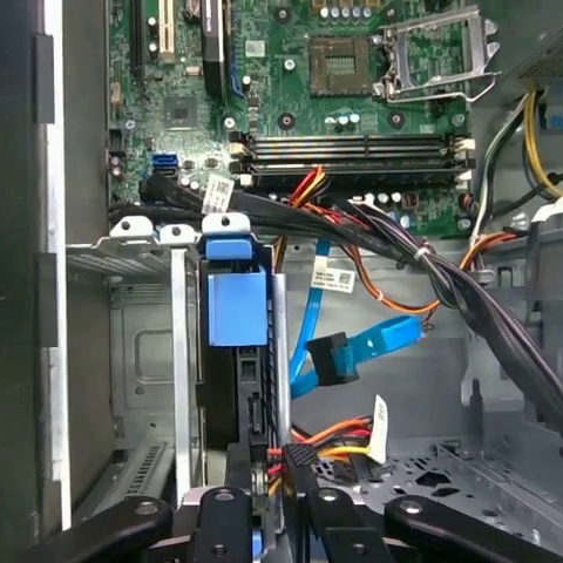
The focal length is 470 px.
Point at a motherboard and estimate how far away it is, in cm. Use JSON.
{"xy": [252, 93], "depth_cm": 31.5}
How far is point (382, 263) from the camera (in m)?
0.32
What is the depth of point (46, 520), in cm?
15.2
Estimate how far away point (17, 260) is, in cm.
15.1
